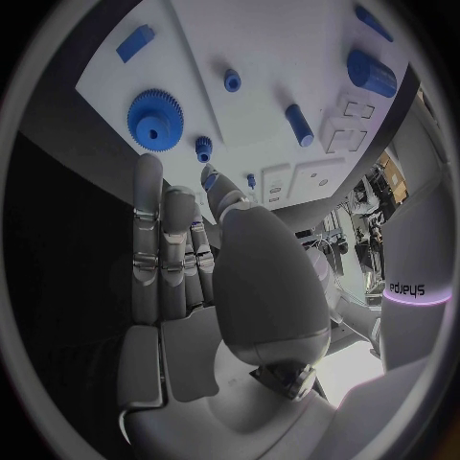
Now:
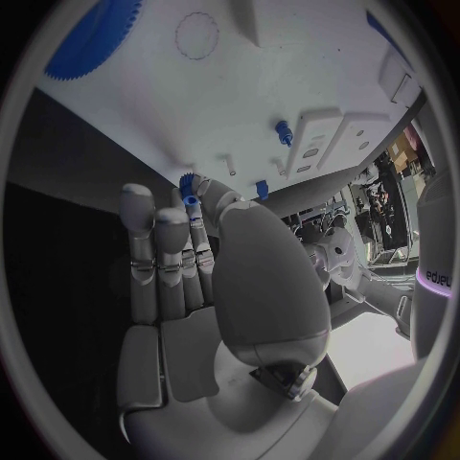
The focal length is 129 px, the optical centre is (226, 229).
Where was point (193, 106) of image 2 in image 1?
[202, 168]
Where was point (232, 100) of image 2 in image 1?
[220, 166]
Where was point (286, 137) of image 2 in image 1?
[251, 184]
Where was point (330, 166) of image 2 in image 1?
[296, 198]
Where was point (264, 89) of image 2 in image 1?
[236, 161]
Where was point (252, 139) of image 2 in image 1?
[234, 183]
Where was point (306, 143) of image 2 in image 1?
[268, 185]
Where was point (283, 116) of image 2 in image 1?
[250, 172]
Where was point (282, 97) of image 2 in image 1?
[247, 164]
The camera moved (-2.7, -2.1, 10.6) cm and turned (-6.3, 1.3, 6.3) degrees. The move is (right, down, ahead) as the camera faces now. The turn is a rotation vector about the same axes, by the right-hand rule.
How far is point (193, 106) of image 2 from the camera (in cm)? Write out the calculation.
Same point in image 1: (202, 168)
Lens distortion: too large to triangulate
Depth by eye ≈ 7.5 cm
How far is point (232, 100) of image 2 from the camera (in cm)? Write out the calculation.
Same point in image 1: (220, 166)
Lens distortion: too large to triangulate
Depth by eye ≈ 7.8 cm
